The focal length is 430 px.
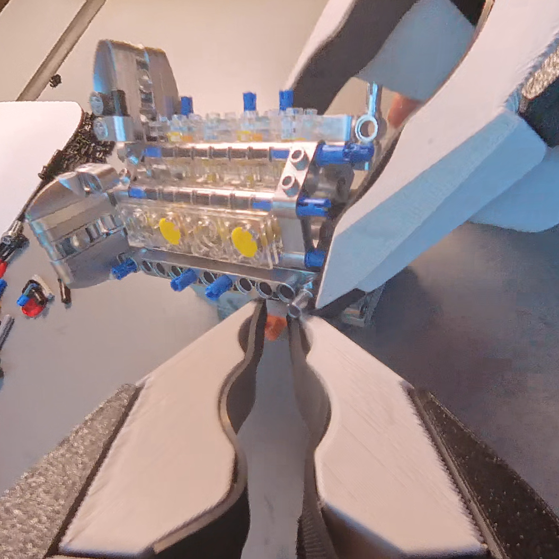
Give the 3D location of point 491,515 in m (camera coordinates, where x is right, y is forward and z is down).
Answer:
(0.034, 0.063, 0.039)

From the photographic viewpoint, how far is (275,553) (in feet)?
0.449

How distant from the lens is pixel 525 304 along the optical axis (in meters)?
0.155

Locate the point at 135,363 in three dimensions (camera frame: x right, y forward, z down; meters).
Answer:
(-0.070, 0.205, 0.043)

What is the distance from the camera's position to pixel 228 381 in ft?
0.313

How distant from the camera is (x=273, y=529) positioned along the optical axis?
5.58 inches

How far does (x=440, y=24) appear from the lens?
149 millimetres

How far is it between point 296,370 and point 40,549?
8.1cm

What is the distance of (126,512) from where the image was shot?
6.4cm

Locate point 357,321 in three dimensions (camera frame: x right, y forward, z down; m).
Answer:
(0.030, 0.161, 0.018)

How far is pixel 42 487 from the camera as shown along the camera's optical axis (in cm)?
6.8

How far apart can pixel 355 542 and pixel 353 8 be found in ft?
0.471

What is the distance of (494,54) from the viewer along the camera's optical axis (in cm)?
9.1

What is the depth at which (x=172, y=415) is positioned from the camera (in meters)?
0.085
